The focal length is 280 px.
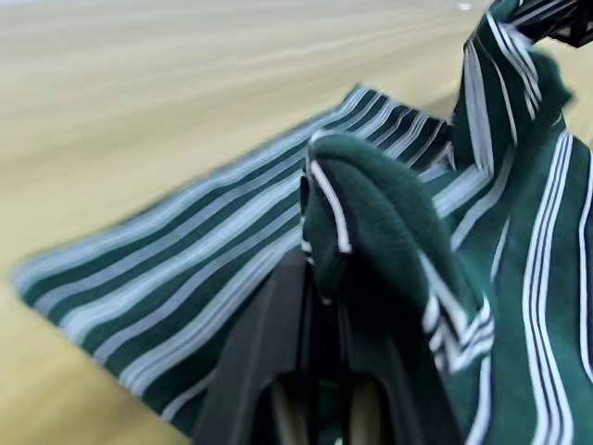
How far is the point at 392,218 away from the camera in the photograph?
62 millimetres

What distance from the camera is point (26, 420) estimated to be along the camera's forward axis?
10.3 centimetres

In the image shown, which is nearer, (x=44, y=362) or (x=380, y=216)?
(x=380, y=216)

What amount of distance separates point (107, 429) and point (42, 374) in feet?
0.130

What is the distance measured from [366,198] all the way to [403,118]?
0.223 metres

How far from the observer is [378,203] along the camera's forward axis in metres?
0.063

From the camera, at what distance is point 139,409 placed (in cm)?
11.0

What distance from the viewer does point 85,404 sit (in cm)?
10.8

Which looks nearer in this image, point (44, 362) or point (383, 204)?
point (383, 204)

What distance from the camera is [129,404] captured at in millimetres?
111

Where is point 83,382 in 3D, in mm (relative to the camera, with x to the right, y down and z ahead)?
(-89, 58, 114)

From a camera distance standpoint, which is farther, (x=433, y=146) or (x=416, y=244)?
(x=433, y=146)

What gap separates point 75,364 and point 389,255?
136mm

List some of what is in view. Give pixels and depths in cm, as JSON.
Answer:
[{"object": "cloth", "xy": [371, 212], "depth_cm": 6.2}]

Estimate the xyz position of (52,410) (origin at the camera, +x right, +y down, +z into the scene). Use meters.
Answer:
(-0.096, 0.065, 0.106)

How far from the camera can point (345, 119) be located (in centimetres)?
25.3

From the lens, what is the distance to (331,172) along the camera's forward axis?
6.9 centimetres

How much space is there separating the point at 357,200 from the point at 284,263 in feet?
0.079
